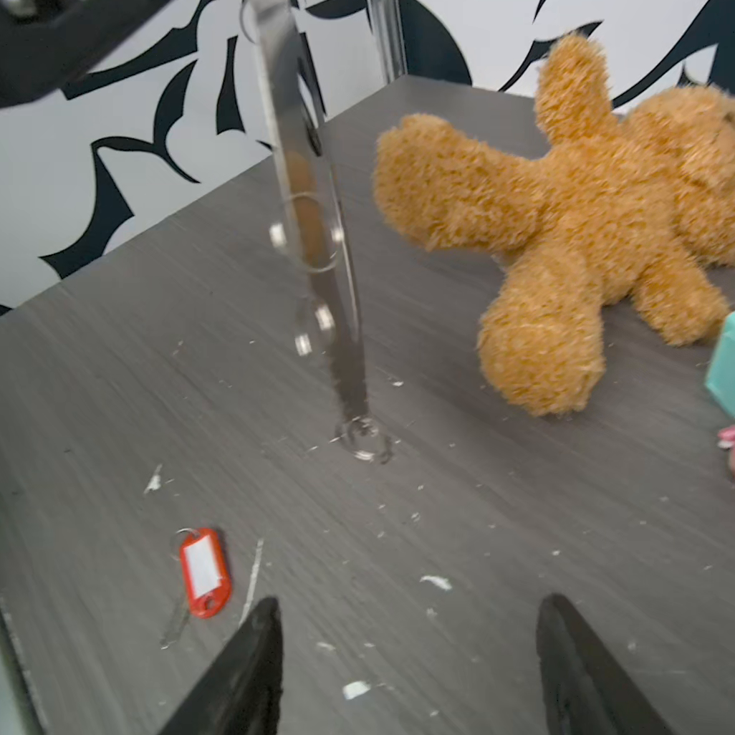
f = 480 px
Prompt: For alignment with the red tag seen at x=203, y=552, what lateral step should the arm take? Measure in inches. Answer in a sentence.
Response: With respect to the gripper tips, the lateral displacement of the red tag seen at x=203, y=552 is 4.8in to the left.

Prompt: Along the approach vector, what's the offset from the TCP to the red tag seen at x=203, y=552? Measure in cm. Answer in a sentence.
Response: Looking down the gripper's axis, the fingertips are behind the red tag seen at x=203, y=552 by 14.2cm.

